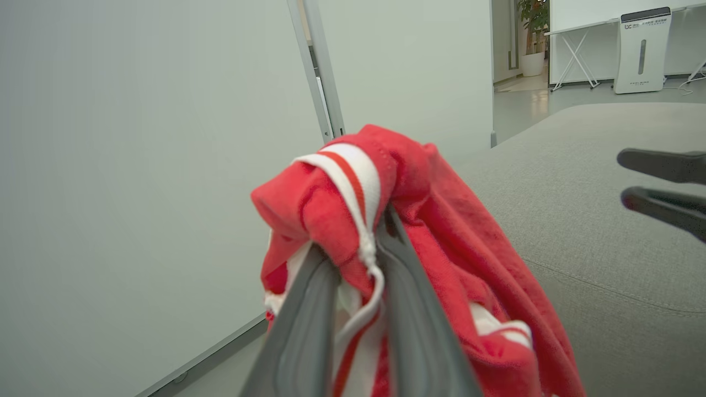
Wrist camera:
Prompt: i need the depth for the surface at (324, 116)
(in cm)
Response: 78.9 cm.

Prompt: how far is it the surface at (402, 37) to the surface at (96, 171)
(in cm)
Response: 92.8 cm.

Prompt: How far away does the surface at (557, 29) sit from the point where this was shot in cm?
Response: 330.6 cm.

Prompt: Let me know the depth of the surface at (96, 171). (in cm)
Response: 49.4 cm.

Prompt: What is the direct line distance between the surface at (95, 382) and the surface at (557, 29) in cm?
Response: 487.9 cm.

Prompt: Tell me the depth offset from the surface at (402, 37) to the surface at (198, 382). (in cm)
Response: -25.3 cm.

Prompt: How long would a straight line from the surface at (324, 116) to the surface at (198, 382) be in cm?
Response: 78.5 cm.

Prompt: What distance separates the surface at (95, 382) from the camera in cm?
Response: 53.7 cm.

